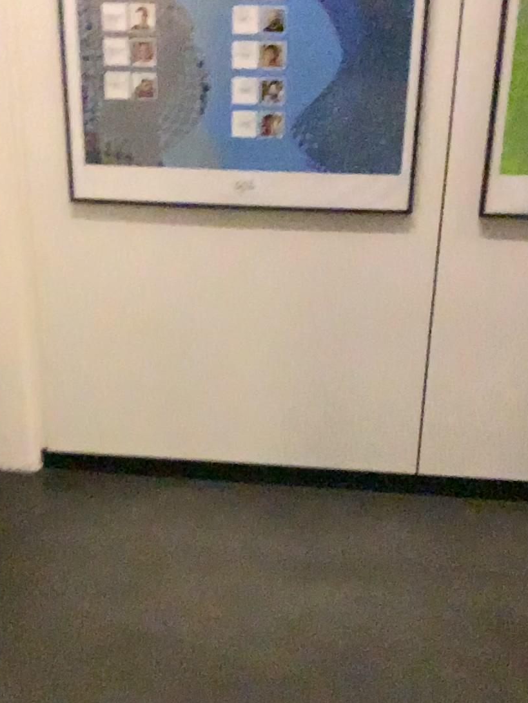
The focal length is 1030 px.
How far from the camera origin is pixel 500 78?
262 centimetres

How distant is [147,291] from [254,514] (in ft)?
2.29

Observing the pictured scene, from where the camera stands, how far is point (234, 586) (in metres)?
2.53

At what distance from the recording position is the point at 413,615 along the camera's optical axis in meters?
2.42

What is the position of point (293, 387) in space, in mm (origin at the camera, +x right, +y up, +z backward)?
(83, -107, -2976)

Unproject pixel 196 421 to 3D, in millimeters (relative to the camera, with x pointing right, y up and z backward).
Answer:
(-202, -210, -3045)

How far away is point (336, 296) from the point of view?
287 cm

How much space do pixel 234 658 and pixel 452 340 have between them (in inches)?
44.1

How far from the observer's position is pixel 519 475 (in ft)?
9.81

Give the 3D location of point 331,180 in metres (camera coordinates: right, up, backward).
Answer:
(0.18, 0.45, -2.74)

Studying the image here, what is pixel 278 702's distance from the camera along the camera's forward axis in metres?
2.11

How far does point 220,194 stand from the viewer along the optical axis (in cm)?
279

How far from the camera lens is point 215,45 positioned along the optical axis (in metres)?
2.65

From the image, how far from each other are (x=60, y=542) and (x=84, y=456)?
454 mm

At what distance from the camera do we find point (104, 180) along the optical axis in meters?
2.81
